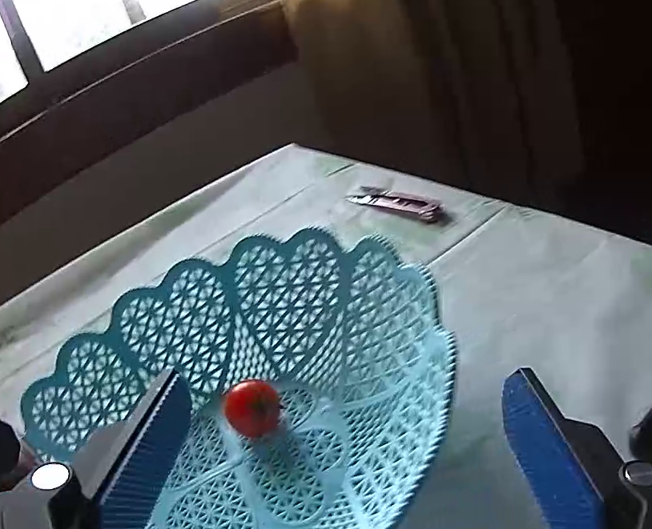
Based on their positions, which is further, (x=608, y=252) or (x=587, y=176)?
(x=587, y=176)

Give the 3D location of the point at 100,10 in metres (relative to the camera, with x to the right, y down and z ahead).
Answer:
(-0.413, -0.456, 0.738)

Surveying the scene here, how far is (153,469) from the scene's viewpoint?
90 millimetres

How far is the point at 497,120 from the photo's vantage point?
2.860 ft

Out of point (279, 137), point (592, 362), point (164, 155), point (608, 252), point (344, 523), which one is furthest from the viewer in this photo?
point (279, 137)

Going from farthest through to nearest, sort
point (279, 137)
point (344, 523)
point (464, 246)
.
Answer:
point (279, 137)
point (464, 246)
point (344, 523)

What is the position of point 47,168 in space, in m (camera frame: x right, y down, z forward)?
(-0.441, -0.148, 0.680)

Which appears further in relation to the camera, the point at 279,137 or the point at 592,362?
the point at 279,137

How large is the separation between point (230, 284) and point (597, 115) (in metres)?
1.48

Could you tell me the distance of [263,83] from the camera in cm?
81.7

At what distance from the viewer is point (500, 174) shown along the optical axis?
919mm

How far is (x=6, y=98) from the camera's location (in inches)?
27.44

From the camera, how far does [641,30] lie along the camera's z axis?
1385 millimetres

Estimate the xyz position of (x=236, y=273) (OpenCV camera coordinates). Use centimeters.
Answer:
(-5.0, 0.5, 27.5)

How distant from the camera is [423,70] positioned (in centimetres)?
74.5

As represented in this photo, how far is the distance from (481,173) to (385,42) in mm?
313

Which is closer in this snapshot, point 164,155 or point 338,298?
point 338,298

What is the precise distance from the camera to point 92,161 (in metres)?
0.71

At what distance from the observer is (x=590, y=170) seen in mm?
1409

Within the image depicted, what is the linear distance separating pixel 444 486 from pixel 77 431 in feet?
0.61

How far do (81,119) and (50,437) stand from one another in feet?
2.04

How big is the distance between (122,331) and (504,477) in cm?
21.3

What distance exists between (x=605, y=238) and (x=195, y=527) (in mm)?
260
